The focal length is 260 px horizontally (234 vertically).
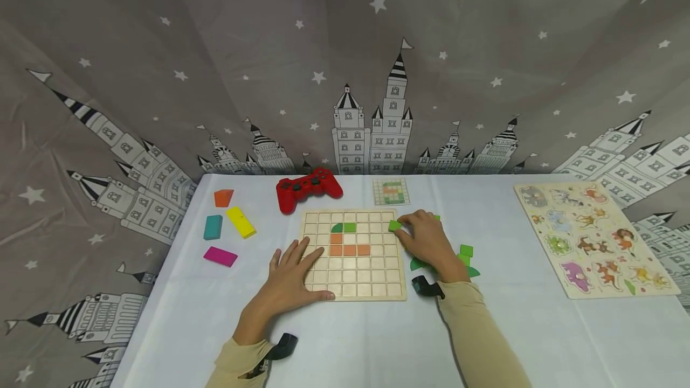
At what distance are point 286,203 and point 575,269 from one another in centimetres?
62.8

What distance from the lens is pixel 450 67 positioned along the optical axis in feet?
1.514

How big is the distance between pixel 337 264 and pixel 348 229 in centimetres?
9.0

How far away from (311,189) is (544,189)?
1.888ft

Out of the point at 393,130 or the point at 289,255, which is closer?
the point at 289,255

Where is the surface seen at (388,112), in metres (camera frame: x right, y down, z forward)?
(0.072, -0.203, 0.578)

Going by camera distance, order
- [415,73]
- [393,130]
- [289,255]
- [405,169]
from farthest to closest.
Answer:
[405,169]
[393,130]
[289,255]
[415,73]

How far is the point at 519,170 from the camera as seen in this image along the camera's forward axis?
722 millimetres

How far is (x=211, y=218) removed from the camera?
0.591 m

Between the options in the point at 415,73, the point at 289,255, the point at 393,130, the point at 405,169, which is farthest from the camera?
the point at 405,169

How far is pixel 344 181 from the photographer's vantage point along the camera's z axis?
0.673m

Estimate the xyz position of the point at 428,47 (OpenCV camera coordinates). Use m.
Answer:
(0.118, -0.267, 0.426)

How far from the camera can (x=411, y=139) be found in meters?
0.647

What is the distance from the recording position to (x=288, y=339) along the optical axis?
17.31 inches

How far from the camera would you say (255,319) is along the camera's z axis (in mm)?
416

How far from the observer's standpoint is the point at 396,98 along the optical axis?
54.6cm

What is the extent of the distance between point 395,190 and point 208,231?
44.6 centimetres

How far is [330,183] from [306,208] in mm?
88

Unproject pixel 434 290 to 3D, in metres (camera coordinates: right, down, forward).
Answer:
(0.147, 0.203, 0.491)

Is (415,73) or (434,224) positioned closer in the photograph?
(415,73)

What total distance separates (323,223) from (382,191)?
6.79 inches

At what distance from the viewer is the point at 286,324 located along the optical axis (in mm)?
469

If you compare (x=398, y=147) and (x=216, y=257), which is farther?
(x=398, y=147)
